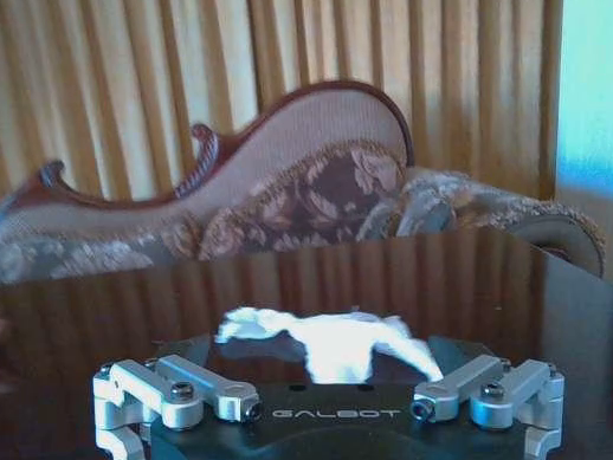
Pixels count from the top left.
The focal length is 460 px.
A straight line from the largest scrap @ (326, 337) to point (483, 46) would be 2.4 m long.
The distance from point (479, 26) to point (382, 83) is 0.6 m.
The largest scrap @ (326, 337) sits 0.4 m from the camera.
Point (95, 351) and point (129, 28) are 2.1 m apart.
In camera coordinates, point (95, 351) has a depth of 0.4 m.
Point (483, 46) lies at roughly 2.4 m from the camera.
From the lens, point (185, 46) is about 2.1 m away.
